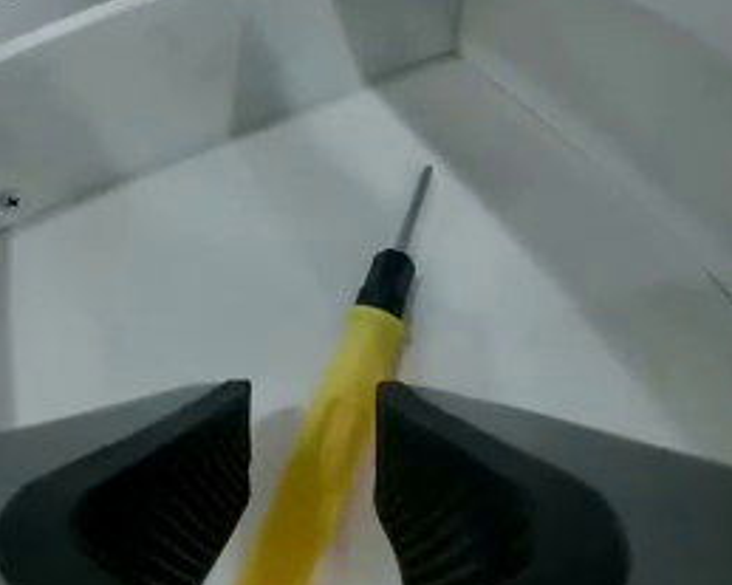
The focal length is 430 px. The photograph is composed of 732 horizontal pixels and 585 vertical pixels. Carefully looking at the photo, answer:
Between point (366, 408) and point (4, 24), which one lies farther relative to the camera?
point (4, 24)

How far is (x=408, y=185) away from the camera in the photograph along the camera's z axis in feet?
0.561

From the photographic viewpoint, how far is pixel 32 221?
6.32 inches

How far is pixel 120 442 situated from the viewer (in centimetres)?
7.1

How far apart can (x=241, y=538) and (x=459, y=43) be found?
24.1 centimetres

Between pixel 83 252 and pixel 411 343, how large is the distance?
0.444 feet

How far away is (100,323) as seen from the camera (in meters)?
0.143

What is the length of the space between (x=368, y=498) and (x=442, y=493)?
0.045 meters

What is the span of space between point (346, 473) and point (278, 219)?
96 millimetres

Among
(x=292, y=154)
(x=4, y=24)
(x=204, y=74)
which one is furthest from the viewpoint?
(x=4, y=24)

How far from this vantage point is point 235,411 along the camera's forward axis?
0.101 meters

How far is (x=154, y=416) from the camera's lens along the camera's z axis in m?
0.083

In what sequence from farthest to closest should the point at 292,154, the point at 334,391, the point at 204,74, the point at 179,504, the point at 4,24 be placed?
the point at 4,24 → the point at 292,154 → the point at 204,74 → the point at 334,391 → the point at 179,504

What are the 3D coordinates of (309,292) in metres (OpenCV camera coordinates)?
(-0.020, 0.000, 0.150)

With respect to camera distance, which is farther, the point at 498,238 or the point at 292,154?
the point at 292,154

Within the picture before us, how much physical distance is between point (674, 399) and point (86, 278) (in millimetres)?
217

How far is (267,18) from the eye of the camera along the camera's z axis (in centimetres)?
14.7

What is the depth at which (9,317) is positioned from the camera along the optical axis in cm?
14.1

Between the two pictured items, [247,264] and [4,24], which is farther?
[4,24]

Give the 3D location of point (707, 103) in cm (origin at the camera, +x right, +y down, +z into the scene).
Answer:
(12.0, -5.7, 11.7)

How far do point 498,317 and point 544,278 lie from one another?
24 mm

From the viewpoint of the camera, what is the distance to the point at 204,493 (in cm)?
9.1

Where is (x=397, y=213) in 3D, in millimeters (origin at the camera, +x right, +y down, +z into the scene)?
(13, -31, 165)
